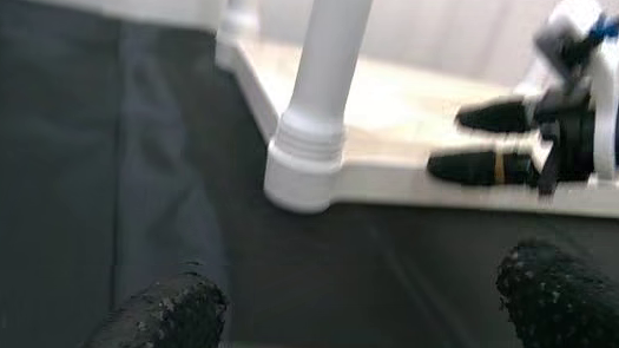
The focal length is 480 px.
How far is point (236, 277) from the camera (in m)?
0.260
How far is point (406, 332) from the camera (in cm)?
25.3
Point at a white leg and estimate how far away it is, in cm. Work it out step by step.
Location: (241, 21)
Opposite edges: (223, 14), (259, 17)
Apparent size = √((259 - 223)² + (17 - 14)²) = 36 px
Physical size ≈ 4.3 cm
Distance from the camera = focal length · physical size / apparent size = 480 · 4.3 / 36 = 57.3 cm
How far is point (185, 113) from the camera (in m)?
0.406
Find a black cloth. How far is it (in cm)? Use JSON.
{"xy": [91, 122], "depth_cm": 35.9}
